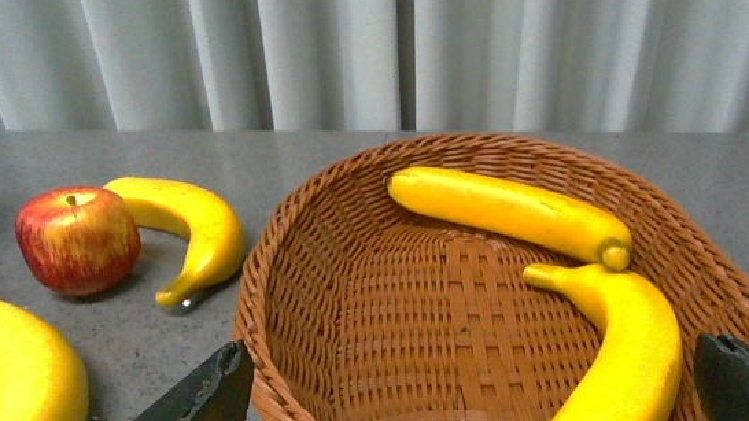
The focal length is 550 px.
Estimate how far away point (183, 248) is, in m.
0.426
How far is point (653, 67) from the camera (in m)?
0.647
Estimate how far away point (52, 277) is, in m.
0.345
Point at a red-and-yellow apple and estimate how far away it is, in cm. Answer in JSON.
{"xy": [78, 243], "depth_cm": 34.1}
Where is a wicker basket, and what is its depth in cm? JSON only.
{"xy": [414, 369], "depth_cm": 29.7}
